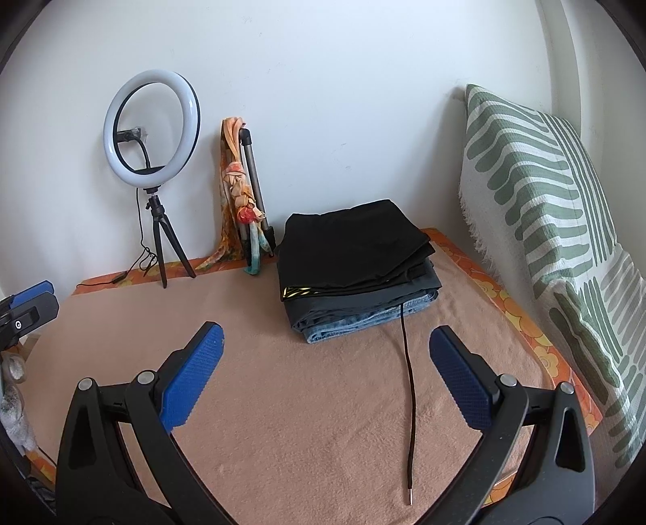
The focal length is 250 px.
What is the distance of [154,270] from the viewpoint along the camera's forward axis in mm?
577

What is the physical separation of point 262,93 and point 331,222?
0.33 m

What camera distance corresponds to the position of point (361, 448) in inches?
8.95

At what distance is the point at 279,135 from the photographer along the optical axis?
50.8 centimetres

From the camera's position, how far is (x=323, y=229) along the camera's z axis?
1.643 ft

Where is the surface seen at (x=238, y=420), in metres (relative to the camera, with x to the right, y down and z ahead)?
(-0.114, 0.211, 0.263)

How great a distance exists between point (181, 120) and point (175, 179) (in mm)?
145

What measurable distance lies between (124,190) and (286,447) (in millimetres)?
637

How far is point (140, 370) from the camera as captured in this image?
0.32m

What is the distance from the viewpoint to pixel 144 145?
415mm

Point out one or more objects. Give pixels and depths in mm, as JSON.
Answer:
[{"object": "peach blanket", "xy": [302, 404], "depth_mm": 286}]

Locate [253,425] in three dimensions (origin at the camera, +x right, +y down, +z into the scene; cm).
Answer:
(-9.2, 21.2, 25.8)

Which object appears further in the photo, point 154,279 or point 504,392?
point 154,279

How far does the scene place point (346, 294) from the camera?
1.215ft

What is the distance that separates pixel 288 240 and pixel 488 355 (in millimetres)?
416

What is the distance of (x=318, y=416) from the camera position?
0.885 ft

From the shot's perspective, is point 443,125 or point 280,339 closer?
point 280,339

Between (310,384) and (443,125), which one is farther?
(443,125)
